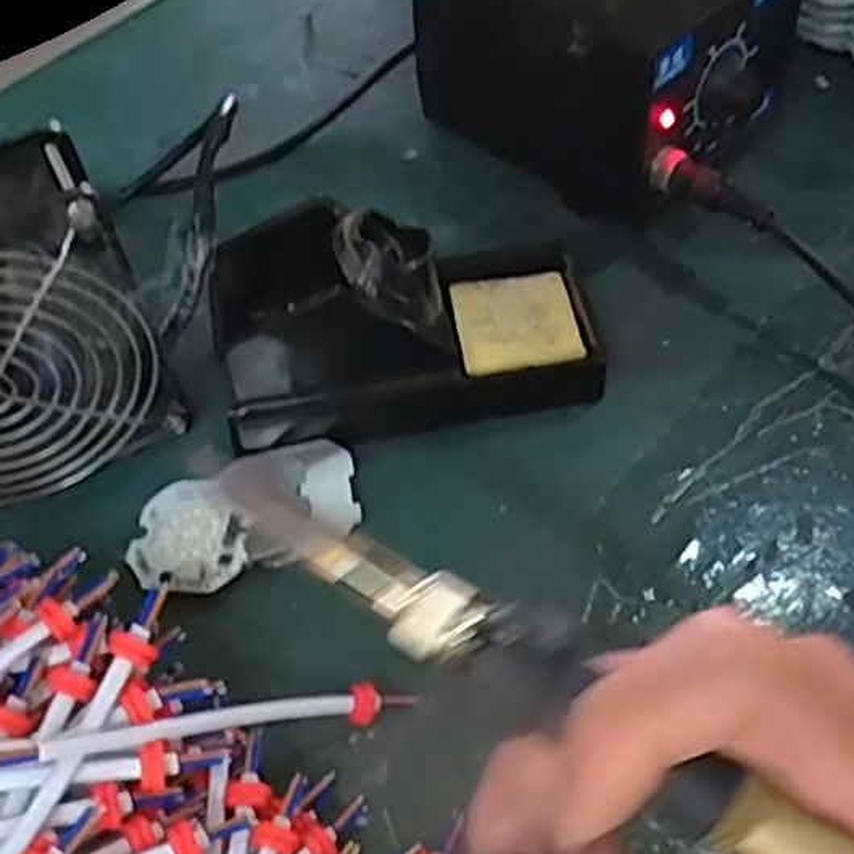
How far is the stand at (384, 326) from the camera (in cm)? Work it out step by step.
Opposite edges: (214, 347), (578, 284)
Actual size: about 14.5 cm
Apparent size = sqrt((578 - 214)^2 + (347 - 284)^2) = 369 px
Focal length: about 950 px
Distance from the camera = focal length * actual size / apparent size = 950 * 14.5 / 369 = 37.3 cm
